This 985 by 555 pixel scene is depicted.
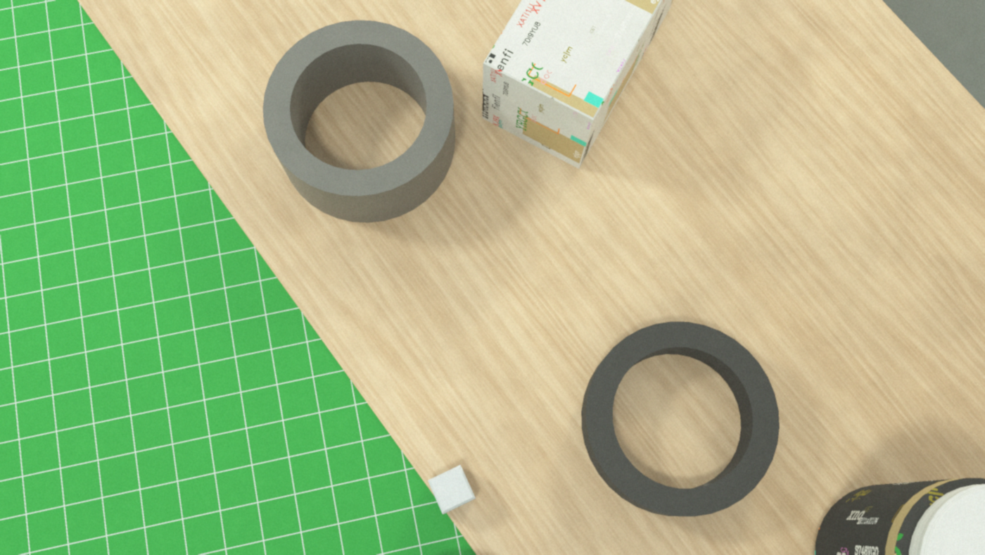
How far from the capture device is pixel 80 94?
1.872 feet

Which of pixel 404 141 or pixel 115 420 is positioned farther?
pixel 404 141

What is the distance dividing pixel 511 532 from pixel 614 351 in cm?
11.4

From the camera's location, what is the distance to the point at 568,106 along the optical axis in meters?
0.494

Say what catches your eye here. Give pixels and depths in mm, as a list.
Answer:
- cube (452, 489): 497 mm

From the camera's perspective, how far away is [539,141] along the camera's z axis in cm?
55.6

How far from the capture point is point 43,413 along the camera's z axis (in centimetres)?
52.3

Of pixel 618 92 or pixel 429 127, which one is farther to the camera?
pixel 618 92

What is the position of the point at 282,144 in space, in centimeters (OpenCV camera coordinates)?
(-11.5, -7.3, 51.3)

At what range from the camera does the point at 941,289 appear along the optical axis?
54.9 cm

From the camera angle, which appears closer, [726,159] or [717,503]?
[717,503]

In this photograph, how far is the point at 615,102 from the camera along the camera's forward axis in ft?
1.849

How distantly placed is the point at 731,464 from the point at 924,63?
284mm

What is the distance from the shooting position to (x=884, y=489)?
472 mm

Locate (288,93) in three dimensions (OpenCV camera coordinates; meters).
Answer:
(-0.113, -0.102, 0.520)

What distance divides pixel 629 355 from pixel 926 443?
0.583ft

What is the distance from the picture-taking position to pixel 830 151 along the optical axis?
56.9cm

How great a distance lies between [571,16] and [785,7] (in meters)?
0.169
